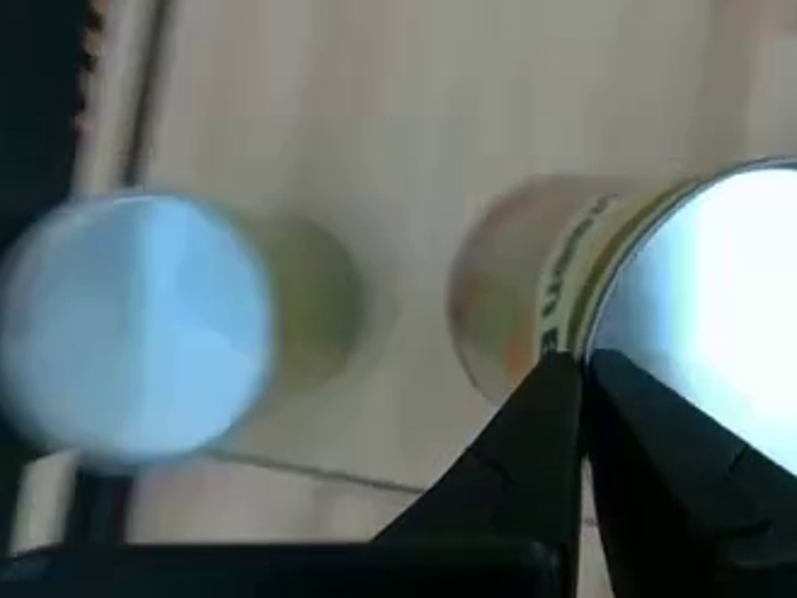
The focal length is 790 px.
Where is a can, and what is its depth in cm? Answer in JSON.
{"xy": [175, 303], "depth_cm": 18.5}
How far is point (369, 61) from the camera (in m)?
0.312
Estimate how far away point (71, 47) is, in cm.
33.4
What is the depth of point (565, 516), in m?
0.063
